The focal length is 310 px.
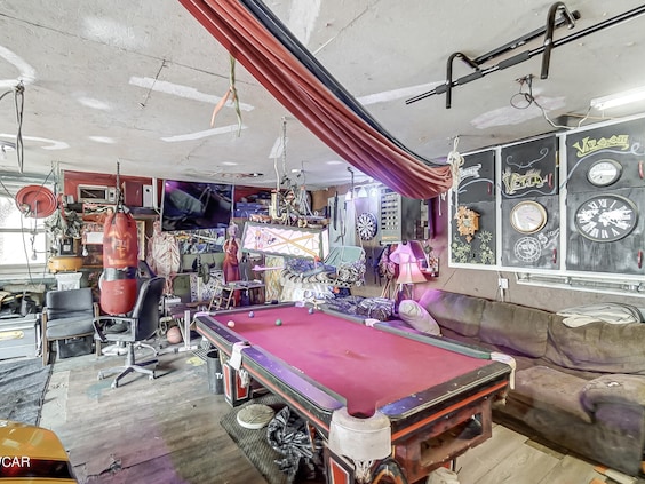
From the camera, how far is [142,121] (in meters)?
2.63

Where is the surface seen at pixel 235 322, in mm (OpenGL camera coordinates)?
(-887, -805, -3133)

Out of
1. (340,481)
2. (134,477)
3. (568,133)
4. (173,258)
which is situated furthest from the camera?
(173,258)

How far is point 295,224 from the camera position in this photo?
3.23 metres

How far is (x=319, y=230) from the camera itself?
3.14m

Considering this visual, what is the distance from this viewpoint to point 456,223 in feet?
13.5

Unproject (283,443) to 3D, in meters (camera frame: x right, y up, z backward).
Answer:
(-0.32, -1.62, -2.52)

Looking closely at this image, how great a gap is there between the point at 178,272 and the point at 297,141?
3.81 m

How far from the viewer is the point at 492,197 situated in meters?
3.79

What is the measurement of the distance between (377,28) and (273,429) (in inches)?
115

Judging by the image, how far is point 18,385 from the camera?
11.2 feet

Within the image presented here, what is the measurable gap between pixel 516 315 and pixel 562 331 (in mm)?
426

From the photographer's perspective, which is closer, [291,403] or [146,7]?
[146,7]

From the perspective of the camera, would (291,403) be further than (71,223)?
No

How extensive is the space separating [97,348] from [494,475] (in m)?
4.79

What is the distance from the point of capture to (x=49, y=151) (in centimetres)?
355

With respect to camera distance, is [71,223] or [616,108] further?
[71,223]

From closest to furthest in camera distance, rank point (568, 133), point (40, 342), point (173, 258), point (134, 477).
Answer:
point (134, 477) → point (568, 133) → point (40, 342) → point (173, 258)

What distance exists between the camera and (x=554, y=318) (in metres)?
3.30

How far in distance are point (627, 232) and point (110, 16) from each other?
13.0 feet

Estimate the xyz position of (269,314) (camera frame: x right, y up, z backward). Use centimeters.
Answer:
(-60, -80, -349)

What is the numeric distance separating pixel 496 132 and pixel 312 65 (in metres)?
2.69

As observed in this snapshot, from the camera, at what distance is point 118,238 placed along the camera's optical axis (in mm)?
3026
